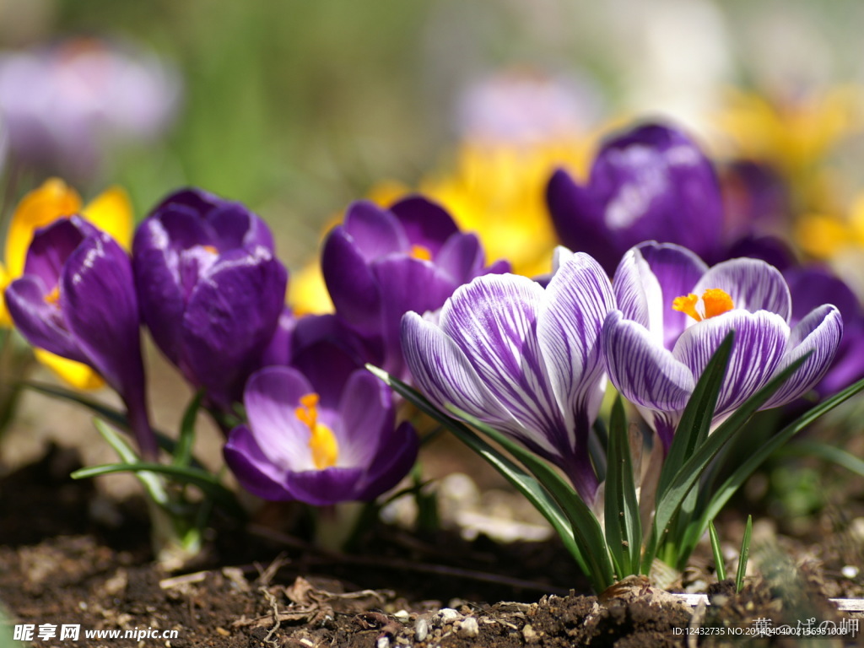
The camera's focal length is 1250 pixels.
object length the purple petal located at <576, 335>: 0.04 m
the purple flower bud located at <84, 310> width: 0.03 m
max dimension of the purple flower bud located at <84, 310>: 0.06 m
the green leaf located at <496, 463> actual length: 0.06 m
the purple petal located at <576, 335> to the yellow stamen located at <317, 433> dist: 0.07 m
